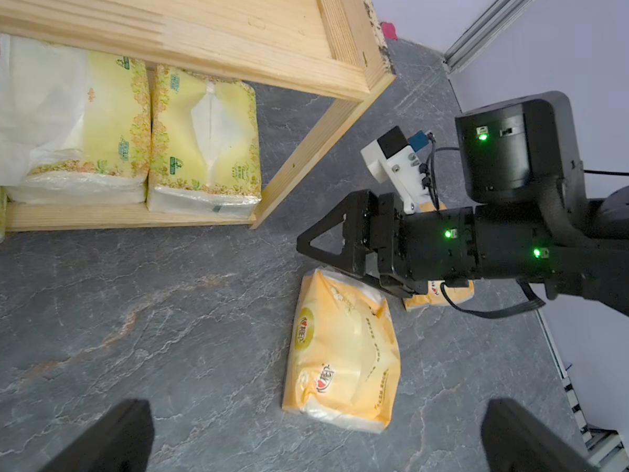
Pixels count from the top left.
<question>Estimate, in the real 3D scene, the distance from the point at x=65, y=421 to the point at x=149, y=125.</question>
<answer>approx. 220 millimeters</answer>
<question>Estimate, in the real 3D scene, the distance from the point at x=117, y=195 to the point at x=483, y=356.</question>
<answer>approx. 484 millimeters</answer>
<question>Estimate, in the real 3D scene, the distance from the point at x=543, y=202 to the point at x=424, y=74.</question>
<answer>approx. 556 millimeters</answer>
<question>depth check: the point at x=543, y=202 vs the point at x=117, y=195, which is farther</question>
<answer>the point at x=117, y=195</answer>
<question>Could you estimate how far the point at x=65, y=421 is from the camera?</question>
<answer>approx. 260 millimeters</answer>
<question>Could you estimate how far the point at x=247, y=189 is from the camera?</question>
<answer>approx. 317 millimeters</answer>
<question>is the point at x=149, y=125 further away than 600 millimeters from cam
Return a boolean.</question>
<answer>false</answer>
